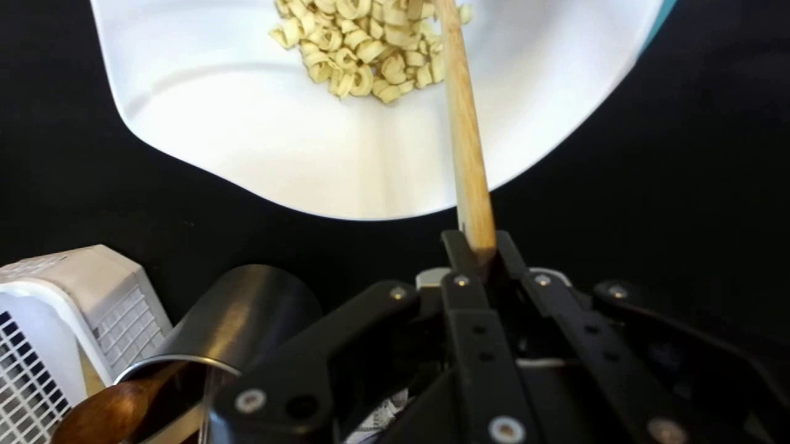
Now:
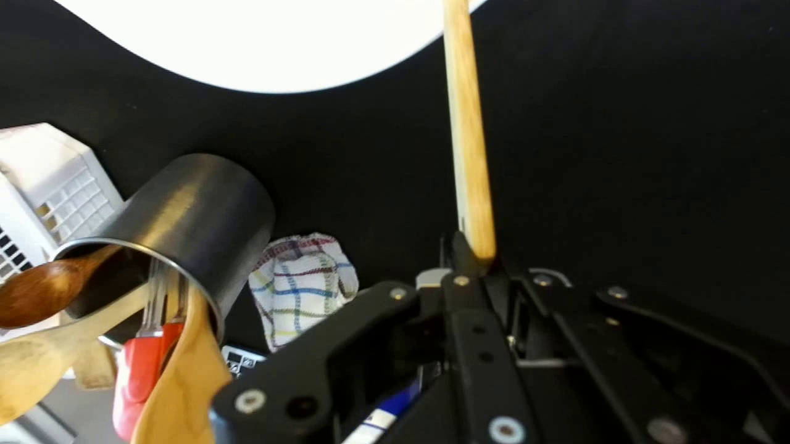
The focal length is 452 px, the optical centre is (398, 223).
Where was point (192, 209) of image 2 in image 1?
[250, 317]
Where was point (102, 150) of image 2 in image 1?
[153, 267]
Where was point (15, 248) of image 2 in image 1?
[50, 374]
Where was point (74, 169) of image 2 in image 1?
[128, 288]
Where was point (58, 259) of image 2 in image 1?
[123, 381]
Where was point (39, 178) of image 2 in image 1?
[97, 298]
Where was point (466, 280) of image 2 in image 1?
on the gripper
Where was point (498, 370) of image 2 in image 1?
on the gripper
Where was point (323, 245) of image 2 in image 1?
hidden
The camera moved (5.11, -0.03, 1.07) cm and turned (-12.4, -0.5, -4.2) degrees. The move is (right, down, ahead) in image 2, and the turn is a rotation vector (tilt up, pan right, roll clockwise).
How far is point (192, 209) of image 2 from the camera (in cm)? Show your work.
Match in image 1: (250, 317)
Lens distortion: small
Corrected for the turn = (250, 317) rotated by (12.4, 0.5, 4.2) degrees = (254, 207)
Disparity in x = 254 - 192 = 62 px
Pixels from centre = 254 - 398 = -144 px
Depth = (focal length * move right - pixels from centre * move ahead) / disparity = (452 * 5.11 - (-144) * 1.07) / 62 = (2309.72 - (-154.08)) / 62 = 2463.8 / 62 = 39.7 cm
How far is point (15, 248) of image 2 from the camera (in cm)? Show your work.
Match in image 1: (50, 374)
Lens distortion: small
Corrected for the turn = (50, 374) rotated by (12.4, 0.5, 4.2) degrees = (64, 246)
Disparity in x = 64 - 15 = 49 px
Pixels from centre = 64 - 398 = -334 px
Depth = (focal length * move right - pixels from centre * move ahead) / disparity = (452 * 5.11 - (-334) * 1.07) / 49 = (2309.72 - (-357.38)) / 49 = 2667.1 / 49 = 54.4 cm
